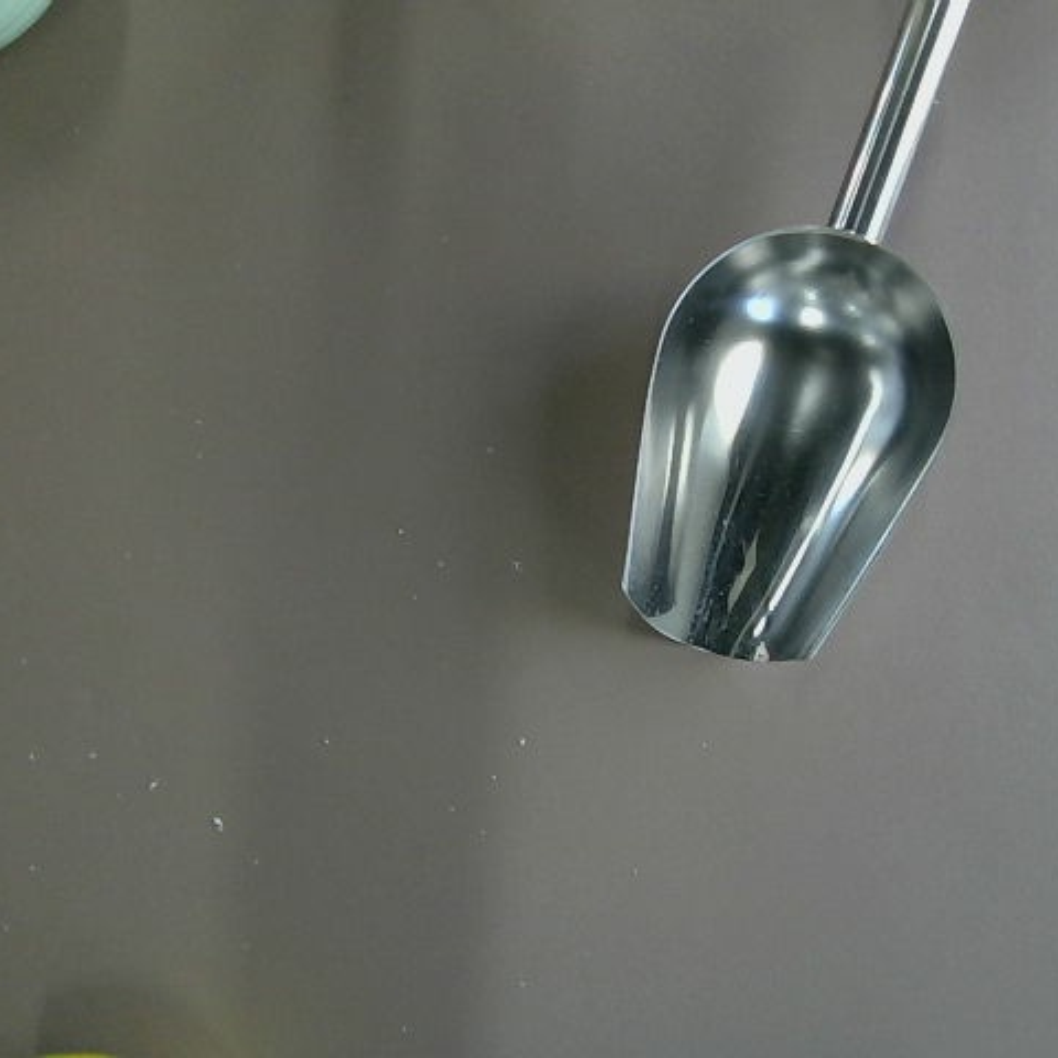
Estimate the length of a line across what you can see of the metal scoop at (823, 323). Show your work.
True size ≈ 8.6 cm
Edge pixels: (682, 295), (950, 349)
Size in pixels = √((950 − 682)² + (349 − 295)²) = 273 px
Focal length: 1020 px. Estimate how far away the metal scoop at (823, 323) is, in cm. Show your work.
Distance from the camera = focal length × true size ÷ size in pixels = 1020 × 8.6 ÷ 273 = 32.1 cm
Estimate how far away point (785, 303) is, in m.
0.335
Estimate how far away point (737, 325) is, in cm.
33.5
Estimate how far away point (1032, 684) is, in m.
0.361
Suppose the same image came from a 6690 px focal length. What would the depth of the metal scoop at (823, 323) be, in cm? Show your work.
Distance from the camera = focal length × true size ÷ size in pixels = 6690 × 8.6 ÷ 273 = 210.7 cm
